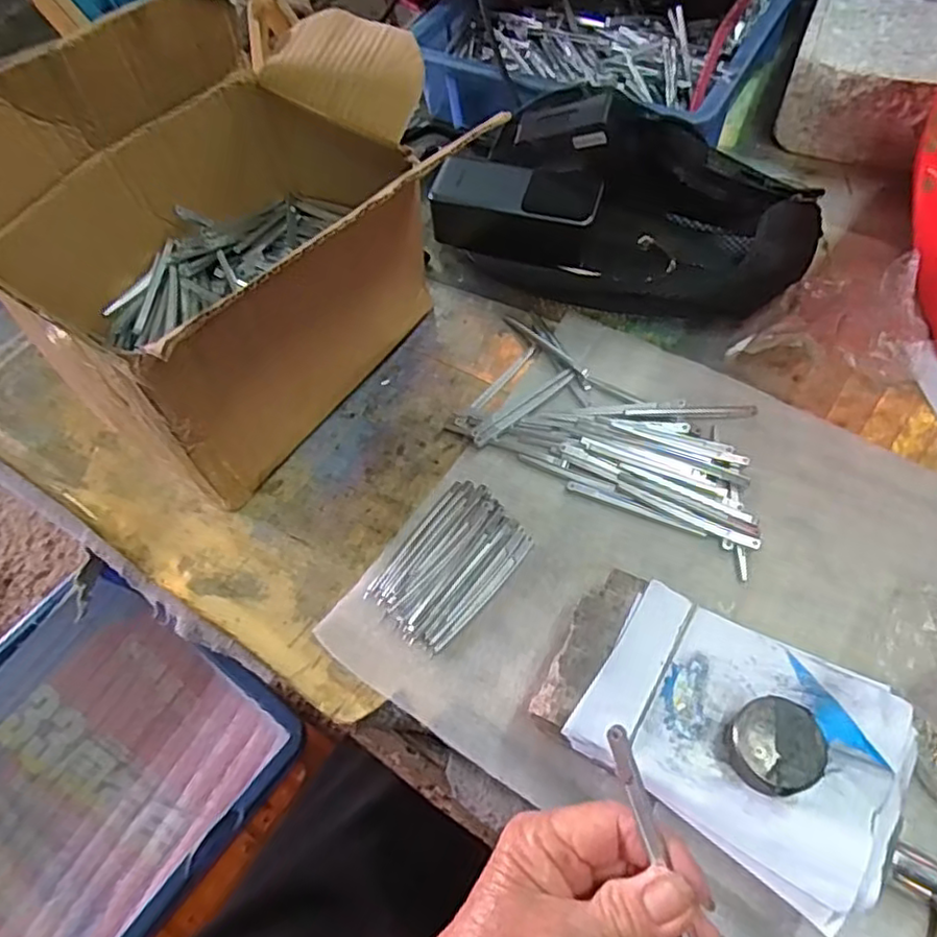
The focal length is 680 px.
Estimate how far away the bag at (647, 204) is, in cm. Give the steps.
Opposite edges: (462, 151), (782, 293)
True span: about 27.2 cm
Span in pixels = sqrt((782 - 462)^2 + (293 - 151)^2) = 350 px
Depth = focal length * true span / span in pixels = 680 * 27.2 / 350 = 52.8 cm
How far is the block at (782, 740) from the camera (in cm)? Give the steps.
Opposite edges: (725, 745), (827, 745)
True span: about 4.6 cm
Span in pixels = 827 - 725 = 102 px
Depth = focal length * true span / span in pixels = 680 * 4.6 / 102 = 30.7 cm
